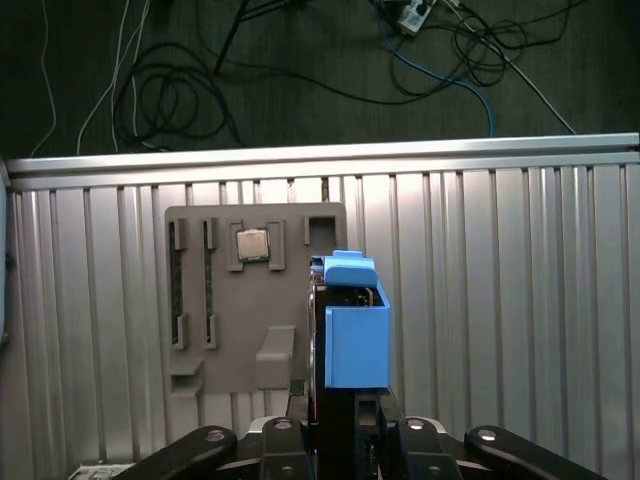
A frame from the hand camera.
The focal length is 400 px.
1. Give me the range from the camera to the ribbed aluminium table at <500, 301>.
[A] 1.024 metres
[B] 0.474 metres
[B] 0.474 metres
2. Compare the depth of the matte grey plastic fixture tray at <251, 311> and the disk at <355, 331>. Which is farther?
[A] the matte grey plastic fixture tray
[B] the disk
[A] the matte grey plastic fixture tray
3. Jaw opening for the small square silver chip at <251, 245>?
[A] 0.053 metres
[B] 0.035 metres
[B] 0.035 metres
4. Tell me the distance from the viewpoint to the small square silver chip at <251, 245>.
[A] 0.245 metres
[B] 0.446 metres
[B] 0.446 metres
